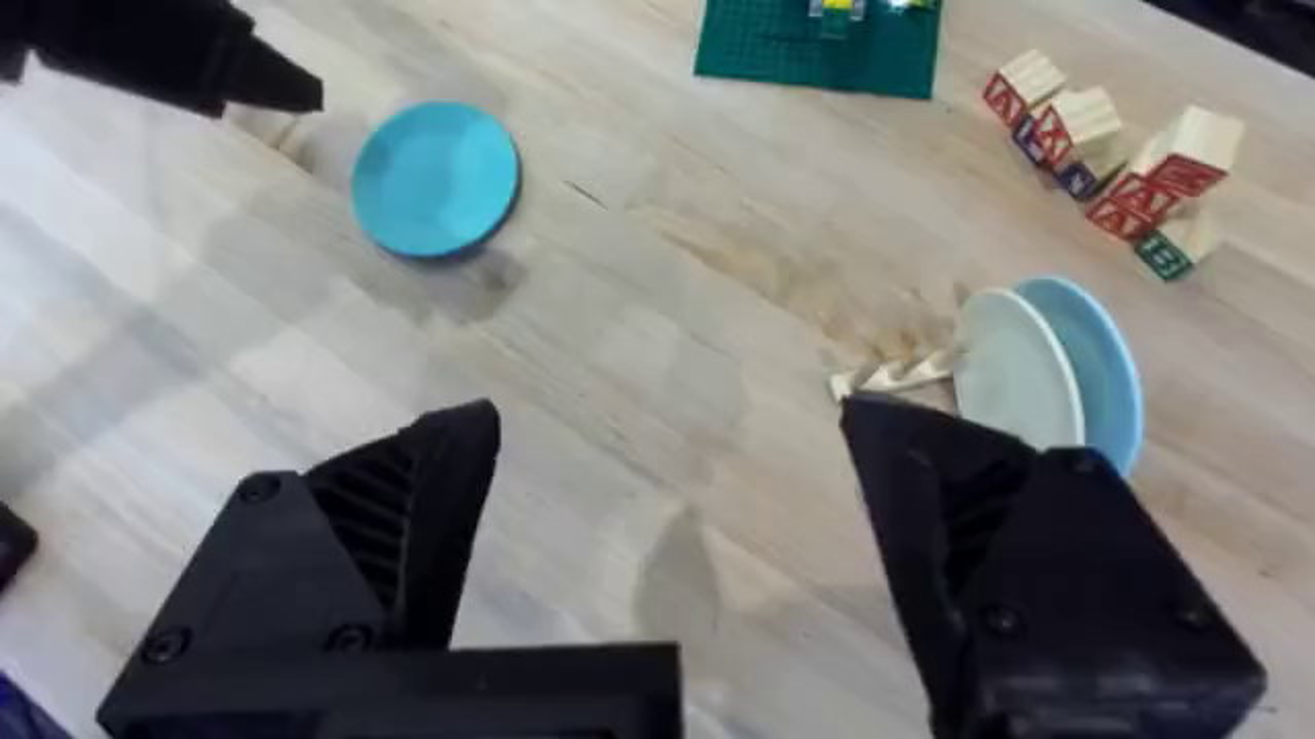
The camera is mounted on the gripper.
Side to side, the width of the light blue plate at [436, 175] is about 115 mm.
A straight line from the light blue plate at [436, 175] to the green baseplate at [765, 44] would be 242 mm long.
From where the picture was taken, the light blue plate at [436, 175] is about 512 mm away.
